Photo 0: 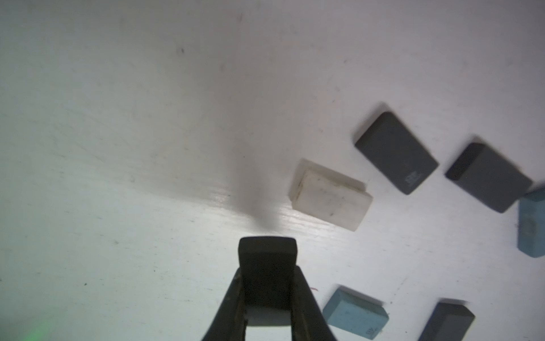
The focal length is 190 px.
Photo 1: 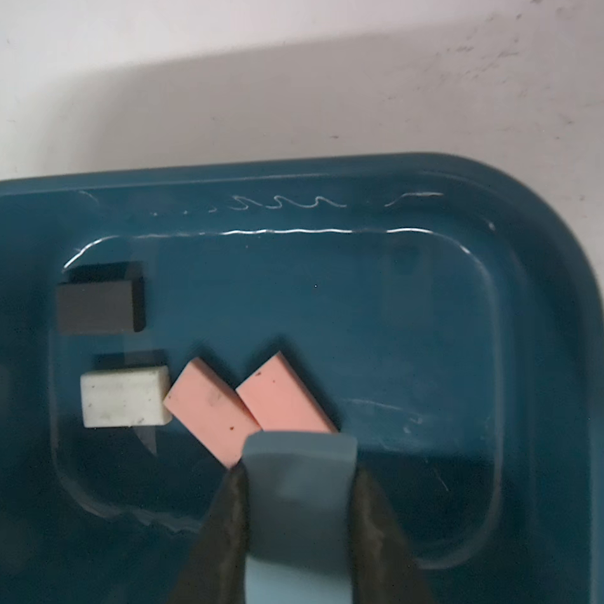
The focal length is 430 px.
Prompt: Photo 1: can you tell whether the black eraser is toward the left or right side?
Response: Left

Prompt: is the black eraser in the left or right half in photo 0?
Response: Right

